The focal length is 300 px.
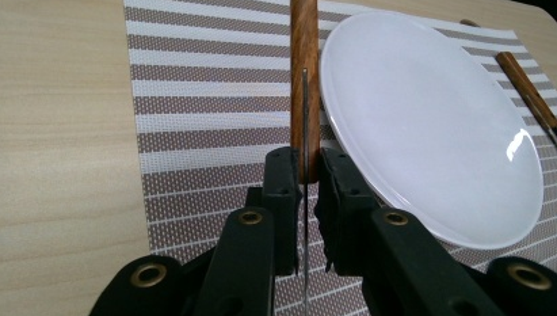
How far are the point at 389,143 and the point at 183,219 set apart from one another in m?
0.144

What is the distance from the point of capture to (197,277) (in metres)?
0.067

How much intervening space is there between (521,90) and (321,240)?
302 millimetres

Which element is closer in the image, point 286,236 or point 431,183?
point 286,236

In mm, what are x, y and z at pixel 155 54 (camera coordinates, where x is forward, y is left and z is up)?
(176, 74, 62)

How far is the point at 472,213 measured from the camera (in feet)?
0.653

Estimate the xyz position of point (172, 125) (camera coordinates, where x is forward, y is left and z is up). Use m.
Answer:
(0.160, 0.057, 0.018)

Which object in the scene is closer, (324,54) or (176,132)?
(176,132)

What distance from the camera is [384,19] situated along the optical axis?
0.249 m

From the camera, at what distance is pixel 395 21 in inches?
9.96

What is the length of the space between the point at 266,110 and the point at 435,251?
141 mm

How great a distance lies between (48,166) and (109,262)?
0.170 ft

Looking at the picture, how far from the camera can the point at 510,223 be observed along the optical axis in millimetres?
199

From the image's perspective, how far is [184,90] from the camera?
0.172 m

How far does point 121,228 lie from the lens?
131 millimetres

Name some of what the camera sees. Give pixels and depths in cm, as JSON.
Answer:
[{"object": "placemat", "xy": [210, 111], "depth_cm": 17.2}, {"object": "wooden-handled fork", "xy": [529, 91], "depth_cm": 30.4}, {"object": "plate", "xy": [427, 124], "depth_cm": 22.8}]

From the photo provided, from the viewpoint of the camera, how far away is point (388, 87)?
0.230m

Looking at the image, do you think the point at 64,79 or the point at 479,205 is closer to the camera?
the point at 64,79
